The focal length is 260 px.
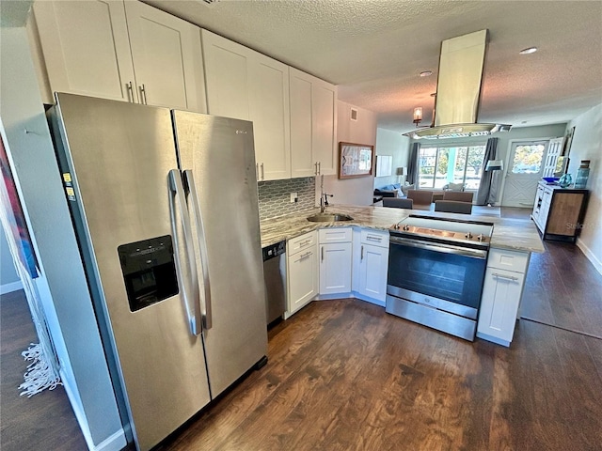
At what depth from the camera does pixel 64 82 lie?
4.14 feet

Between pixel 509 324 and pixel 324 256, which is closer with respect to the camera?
pixel 509 324

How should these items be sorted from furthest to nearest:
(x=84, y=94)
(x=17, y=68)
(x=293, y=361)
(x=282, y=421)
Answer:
(x=293, y=361) → (x=282, y=421) → (x=84, y=94) → (x=17, y=68)

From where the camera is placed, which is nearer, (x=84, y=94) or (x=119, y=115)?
(x=119, y=115)

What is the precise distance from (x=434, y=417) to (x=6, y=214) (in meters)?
2.86

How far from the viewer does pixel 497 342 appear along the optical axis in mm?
2203

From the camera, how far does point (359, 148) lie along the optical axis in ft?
14.7

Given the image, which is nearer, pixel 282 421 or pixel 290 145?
pixel 282 421

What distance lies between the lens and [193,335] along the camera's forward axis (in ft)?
4.75

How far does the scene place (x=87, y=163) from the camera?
105 centimetres

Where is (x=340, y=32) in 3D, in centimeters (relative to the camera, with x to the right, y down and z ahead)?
(29, -142, 191)

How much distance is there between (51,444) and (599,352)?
389 centimetres

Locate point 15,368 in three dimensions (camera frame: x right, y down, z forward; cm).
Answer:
(-229, 115, 209)

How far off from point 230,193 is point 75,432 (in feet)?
5.66

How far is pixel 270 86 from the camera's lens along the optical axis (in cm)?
234

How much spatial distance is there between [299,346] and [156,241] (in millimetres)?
1519

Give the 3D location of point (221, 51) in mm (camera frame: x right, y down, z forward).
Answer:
(-588, -1292, 1932)

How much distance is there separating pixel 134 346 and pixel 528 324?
3207 millimetres

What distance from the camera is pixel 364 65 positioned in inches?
100.0

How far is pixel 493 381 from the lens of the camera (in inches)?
72.1

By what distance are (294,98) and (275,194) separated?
100 cm

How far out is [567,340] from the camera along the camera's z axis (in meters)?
2.24

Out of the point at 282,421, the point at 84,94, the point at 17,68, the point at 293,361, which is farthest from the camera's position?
the point at 293,361
